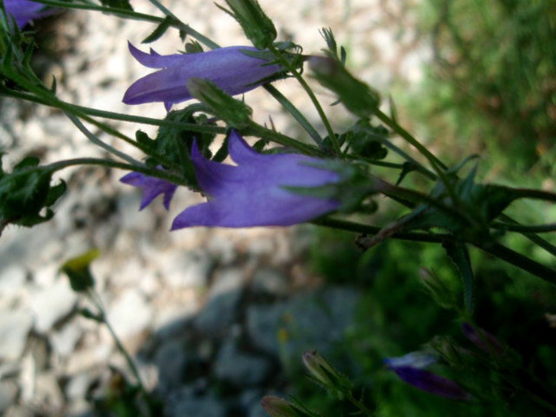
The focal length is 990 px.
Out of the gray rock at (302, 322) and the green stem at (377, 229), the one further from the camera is the gray rock.
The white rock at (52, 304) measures 0.030 m across.
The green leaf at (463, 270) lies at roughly 0.203 m from the camera.
